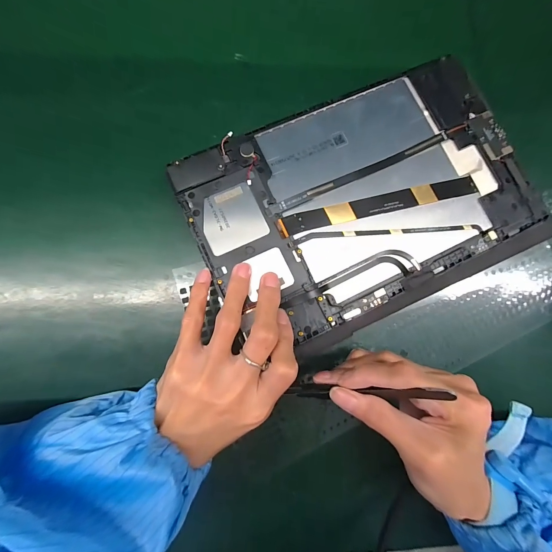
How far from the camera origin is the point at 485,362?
9.04 inches

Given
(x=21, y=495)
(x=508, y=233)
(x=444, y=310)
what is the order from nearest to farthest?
(x=21, y=495)
(x=508, y=233)
(x=444, y=310)

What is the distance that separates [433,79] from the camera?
217 millimetres

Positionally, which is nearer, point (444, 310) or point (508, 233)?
point (508, 233)

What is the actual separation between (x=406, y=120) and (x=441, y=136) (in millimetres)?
28

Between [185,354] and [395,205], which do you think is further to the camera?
[395,205]

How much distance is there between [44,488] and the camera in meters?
0.16

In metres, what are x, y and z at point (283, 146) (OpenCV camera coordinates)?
(0.006, -0.094, 0.206)

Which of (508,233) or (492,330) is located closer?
(508,233)

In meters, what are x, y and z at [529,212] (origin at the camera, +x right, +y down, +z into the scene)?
(0.187, -0.047, 0.206)

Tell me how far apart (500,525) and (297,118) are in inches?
11.05

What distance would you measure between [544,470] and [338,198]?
207 millimetres

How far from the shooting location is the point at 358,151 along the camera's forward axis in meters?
0.21

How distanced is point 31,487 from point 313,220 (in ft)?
0.72

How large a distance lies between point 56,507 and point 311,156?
252 mm

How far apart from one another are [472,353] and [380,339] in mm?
78

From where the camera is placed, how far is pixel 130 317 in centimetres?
21.4

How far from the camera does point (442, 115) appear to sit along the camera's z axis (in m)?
0.21

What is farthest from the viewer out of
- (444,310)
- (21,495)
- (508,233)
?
(444,310)

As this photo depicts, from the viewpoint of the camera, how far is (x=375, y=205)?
0.20m

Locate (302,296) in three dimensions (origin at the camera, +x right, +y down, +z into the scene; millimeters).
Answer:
(18, 13, 191)

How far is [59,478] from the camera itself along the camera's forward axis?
0.15 meters

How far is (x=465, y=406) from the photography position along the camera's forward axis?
14.4cm
